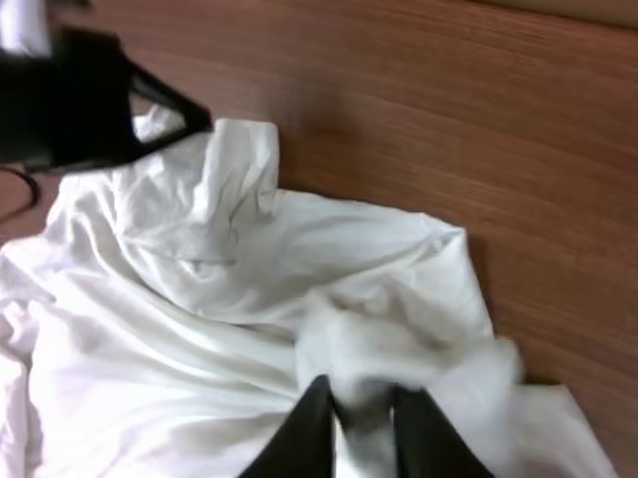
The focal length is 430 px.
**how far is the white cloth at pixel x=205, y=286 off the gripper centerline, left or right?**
14 cm left

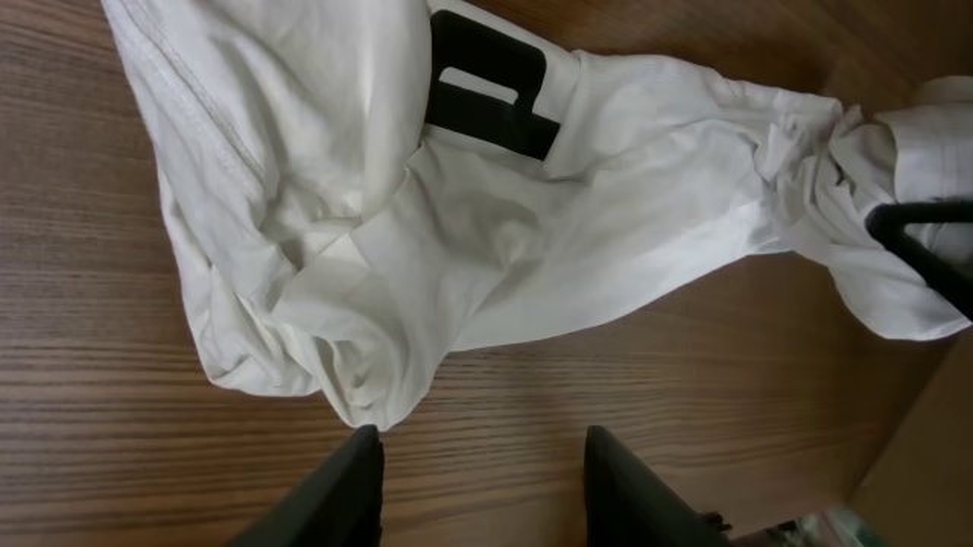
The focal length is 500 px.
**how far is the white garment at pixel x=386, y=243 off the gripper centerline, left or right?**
4 cm left

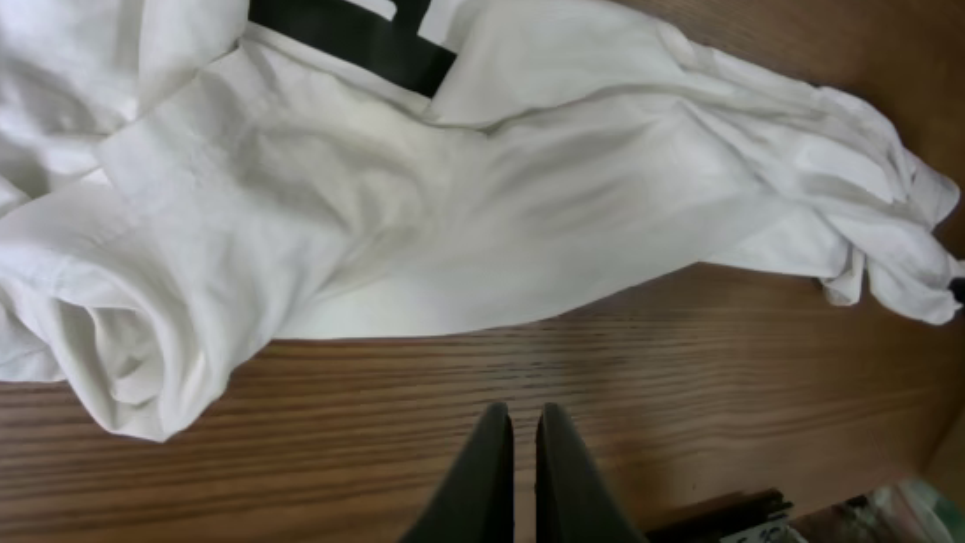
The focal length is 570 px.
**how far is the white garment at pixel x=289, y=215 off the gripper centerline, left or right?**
8 cm left

